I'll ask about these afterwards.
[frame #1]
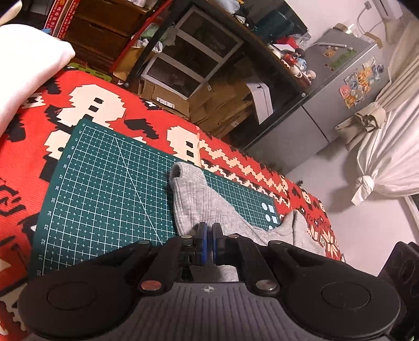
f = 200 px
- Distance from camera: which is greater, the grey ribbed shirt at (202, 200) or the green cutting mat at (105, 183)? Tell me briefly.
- Looks like the grey ribbed shirt.
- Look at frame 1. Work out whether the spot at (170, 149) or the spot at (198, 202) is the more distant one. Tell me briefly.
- the spot at (170, 149)
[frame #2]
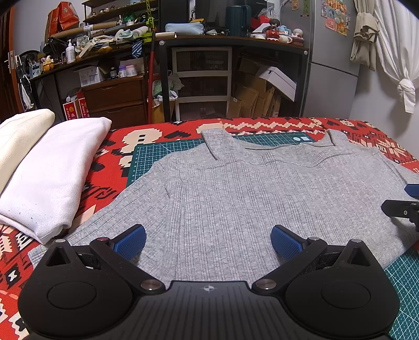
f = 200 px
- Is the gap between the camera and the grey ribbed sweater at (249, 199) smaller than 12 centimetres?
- No.
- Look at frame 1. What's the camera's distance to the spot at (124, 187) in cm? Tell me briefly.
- Looks like 15.2 centimetres.
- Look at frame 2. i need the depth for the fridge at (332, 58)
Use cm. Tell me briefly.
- Maybe 90.4 centimetres.
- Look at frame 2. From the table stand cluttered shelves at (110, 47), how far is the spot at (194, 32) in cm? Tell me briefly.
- About 57.9 centimetres.
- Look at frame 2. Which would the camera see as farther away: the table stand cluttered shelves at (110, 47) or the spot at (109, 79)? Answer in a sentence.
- The spot at (109, 79) is further.
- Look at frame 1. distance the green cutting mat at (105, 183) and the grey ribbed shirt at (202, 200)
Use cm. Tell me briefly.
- Best guess: 8.9 centimetres.
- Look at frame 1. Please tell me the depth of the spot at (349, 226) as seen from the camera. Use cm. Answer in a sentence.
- The camera is 111.5 centimetres from the spot at (349, 226).
